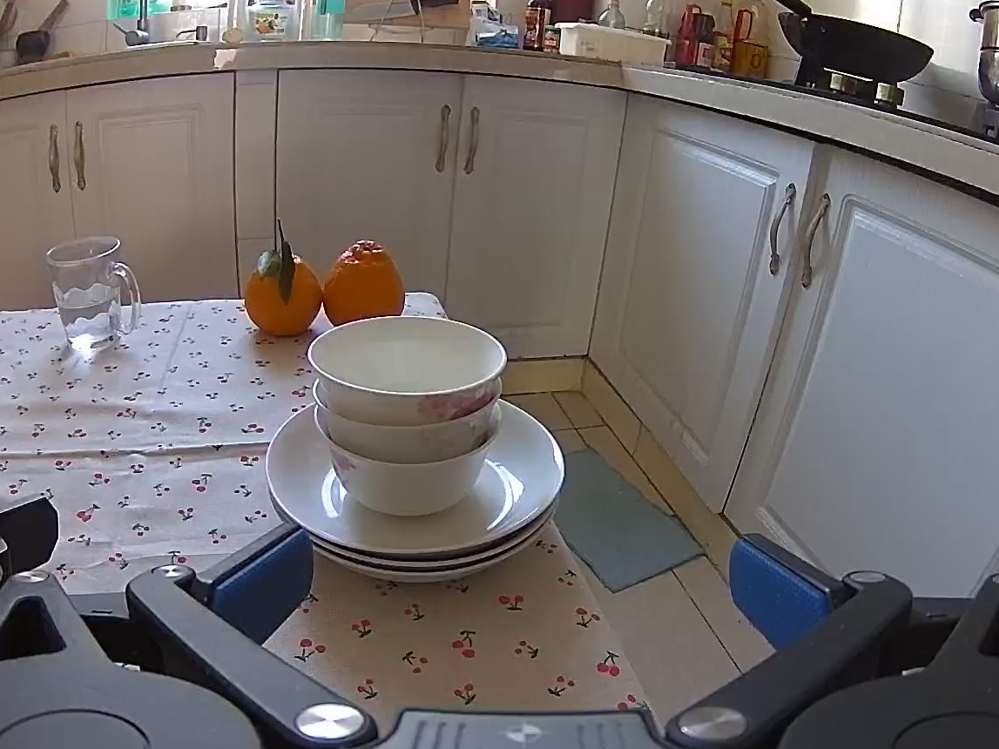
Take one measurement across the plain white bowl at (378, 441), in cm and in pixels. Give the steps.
True span ≈ 8.8 cm
Edge pixels: (323, 418), (485, 436)
Apparent span = √((485 - 323)² + (436 - 418)²) = 163 px
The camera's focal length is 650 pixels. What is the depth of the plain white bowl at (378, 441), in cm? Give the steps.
Distance = focal length · true span / apparent span = 650 · 8.8 / 163 = 35.1 cm
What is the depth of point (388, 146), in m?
1.246
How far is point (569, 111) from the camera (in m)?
1.318
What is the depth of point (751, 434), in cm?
104.5
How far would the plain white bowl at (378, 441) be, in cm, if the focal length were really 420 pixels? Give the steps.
Distance = focal length · true span / apparent span = 420 · 8.8 / 163 = 22.7 cm
